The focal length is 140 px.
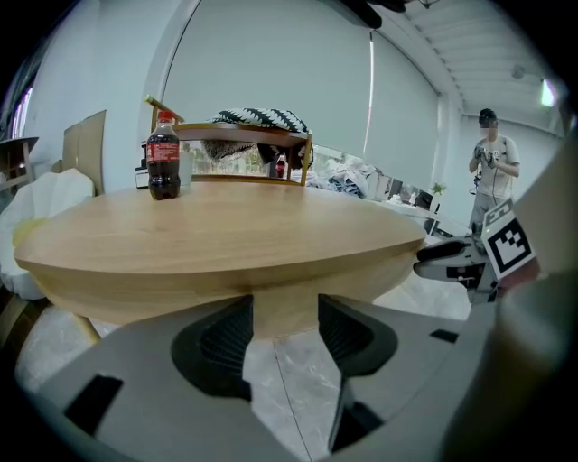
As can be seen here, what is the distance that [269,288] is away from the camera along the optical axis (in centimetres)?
9.0

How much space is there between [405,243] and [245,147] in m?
0.89

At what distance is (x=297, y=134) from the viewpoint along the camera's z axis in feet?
1.65

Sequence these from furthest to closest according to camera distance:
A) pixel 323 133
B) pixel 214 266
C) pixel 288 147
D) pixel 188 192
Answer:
1. pixel 323 133
2. pixel 288 147
3. pixel 188 192
4. pixel 214 266

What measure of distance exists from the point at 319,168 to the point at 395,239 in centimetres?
143.4

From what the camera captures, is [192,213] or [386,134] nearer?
[192,213]

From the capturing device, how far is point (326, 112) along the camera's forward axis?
883 mm

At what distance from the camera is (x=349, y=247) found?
0.12m

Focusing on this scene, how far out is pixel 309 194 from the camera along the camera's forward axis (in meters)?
0.39

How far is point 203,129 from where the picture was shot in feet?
1.31

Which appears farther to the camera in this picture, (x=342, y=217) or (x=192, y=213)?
(x=342, y=217)

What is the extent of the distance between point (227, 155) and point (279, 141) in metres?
0.34

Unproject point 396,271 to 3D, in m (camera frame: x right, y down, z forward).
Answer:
(0.133, 0.051, 0.139)

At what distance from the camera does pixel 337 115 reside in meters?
0.91

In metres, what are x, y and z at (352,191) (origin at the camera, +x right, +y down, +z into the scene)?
(0.534, -0.318, 1.050)

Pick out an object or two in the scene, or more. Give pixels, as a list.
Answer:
- cola bottle (163,167)
- person (492,171)

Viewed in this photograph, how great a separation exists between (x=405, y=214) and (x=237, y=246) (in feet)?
6.57

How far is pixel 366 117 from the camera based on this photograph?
0.97 meters
